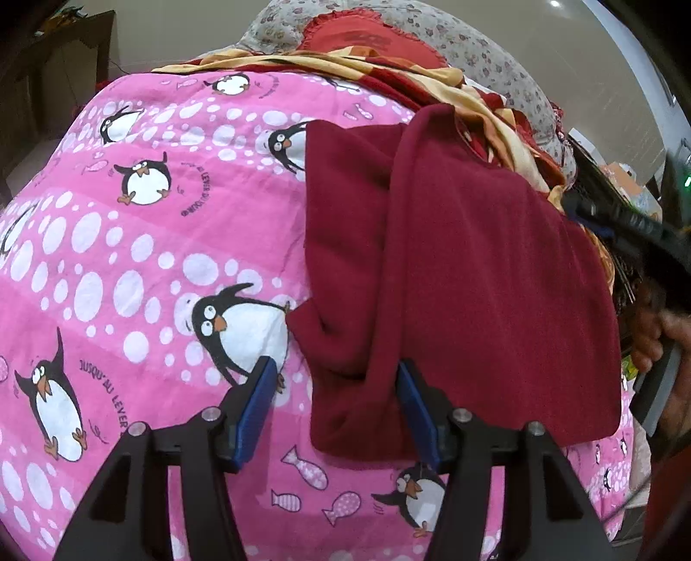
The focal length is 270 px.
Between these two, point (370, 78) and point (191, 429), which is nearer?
point (191, 429)

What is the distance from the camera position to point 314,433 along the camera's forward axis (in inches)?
4.29

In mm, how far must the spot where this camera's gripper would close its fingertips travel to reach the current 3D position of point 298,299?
38

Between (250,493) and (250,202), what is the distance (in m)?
0.155

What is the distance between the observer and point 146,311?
101 mm

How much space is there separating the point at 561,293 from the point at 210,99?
0.321 meters

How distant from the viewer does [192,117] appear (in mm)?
150

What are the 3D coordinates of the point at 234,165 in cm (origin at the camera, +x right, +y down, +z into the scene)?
(-6.7, -8.7, 15.3)

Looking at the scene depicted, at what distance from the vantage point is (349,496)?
3.90 inches

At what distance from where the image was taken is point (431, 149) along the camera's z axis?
16.4 cm

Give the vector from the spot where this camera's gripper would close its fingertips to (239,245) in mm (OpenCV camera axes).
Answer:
(-51, -62, 4)

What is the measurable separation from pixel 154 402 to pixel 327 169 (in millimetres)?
150

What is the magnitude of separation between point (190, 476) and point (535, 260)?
0.227 meters

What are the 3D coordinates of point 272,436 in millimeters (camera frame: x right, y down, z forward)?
(-27, 63, 104)

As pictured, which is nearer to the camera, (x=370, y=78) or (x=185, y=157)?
(x=185, y=157)

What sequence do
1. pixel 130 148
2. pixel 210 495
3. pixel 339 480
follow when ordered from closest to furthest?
pixel 210 495
pixel 339 480
pixel 130 148

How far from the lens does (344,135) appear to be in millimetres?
146

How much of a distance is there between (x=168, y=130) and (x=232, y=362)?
179 millimetres

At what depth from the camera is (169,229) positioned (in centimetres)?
11.8

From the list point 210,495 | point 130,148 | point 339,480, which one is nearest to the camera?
point 210,495

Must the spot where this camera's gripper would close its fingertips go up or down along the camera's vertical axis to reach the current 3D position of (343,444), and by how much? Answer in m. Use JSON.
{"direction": "down", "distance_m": 0.030}

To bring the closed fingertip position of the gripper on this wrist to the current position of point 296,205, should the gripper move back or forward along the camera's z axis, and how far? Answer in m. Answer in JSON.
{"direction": "forward", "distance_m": 0.030}

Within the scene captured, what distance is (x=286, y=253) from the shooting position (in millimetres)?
146

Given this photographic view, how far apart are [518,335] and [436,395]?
91 mm

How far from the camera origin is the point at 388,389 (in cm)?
10.1

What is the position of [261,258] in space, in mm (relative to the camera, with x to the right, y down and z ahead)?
(-39, -20, 138)

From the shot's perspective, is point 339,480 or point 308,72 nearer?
point 339,480
